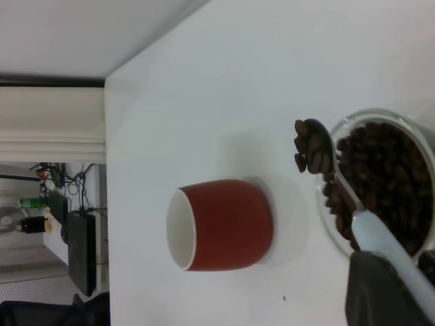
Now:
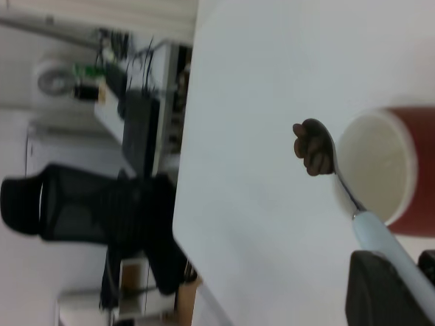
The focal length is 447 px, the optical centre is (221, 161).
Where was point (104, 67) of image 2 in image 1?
[47, 196]
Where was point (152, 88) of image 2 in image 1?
[88, 206]
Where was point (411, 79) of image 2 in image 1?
[222, 162]
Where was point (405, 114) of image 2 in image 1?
[191, 185]
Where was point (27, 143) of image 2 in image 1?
out of view
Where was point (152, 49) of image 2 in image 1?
[84, 172]
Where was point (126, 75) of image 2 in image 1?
[66, 200]
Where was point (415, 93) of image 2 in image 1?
[226, 171]
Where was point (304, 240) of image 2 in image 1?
[193, 301]
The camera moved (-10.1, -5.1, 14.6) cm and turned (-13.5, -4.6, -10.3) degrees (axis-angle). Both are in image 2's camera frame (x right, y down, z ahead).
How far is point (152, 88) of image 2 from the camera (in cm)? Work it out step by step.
Match in image 1: (88, 206)
Lens distortion: small
Without the rotation = (88, 206) rotated by (13.5, 4.6, 10.3) degrees = (129, 80)
Shift in x = 129 − 152 = -23 px
Pixels from centre = 129 − 221 = -92 px
Depth = (focal length × move right − pixels from centre × move ahead) ÷ shift = (447 × (-10.1) − (-92) × 14.6) ÷ (-23) = (-4514.7 − (-1343.2)) ÷ (-23) = -3171.5 ÷ (-23) = 137.9 cm
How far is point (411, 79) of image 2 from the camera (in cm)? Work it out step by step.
Match in image 1: (222, 162)
Lens distortion: small
Without the rotation = (222, 162) rotated by (13.5, 4.6, 10.3) degrees = (268, 59)
Shift in x = 268 − 411 = -143 px
Pixels from centre = 268 − 221 = 47 px
Depth = (focal length × move right − pixels from centre × move ahead) ÷ shift = (447 × (-10.1) − 47 × 14.6) ÷ (-143) = (-4514.7 − 686.2) ÷ (-143) = -5200.9 ÷ (-143) = 36.4 cm
